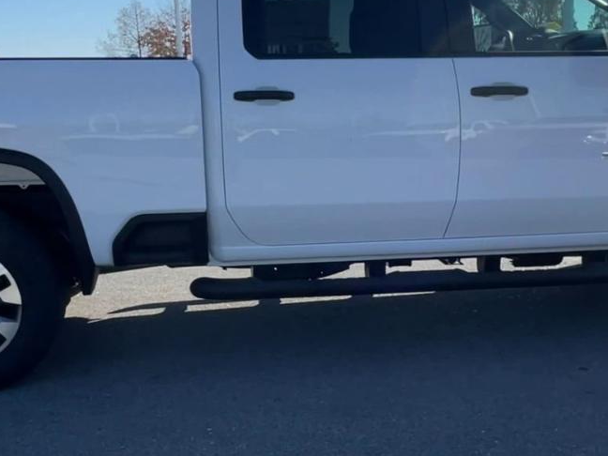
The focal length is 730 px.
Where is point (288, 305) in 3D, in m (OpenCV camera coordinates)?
(-0.11, 0.51, 4.97)

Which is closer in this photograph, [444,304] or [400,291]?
[400,291]

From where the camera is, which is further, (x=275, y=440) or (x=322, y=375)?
(x=322, y=375)

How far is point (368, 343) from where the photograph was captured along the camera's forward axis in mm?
4229

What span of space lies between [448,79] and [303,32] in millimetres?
747

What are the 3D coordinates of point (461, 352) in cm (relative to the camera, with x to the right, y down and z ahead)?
(85, 66, 406)

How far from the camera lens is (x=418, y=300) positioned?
16.5ft

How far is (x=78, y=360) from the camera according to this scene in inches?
161

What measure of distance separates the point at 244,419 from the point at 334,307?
165 centimetres

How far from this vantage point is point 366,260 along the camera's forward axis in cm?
379

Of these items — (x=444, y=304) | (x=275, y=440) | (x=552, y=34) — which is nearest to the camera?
(x=275, y=440)

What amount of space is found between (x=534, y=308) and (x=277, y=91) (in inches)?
93.8

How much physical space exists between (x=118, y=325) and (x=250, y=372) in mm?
1211

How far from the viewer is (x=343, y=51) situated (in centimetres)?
353

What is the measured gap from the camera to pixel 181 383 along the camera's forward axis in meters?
3.76

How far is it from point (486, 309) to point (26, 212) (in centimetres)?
286

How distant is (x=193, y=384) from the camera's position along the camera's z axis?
12.3 feet

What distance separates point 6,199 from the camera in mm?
3678

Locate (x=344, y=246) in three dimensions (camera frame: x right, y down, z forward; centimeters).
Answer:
(21, 8, 372)

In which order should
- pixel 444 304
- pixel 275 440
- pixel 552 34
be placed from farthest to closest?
pixel 444 304
pixel 552 34
pixel 275 440

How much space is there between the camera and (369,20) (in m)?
3.59

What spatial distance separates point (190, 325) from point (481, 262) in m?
1.83

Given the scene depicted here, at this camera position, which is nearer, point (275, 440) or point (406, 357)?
point (275, 440)
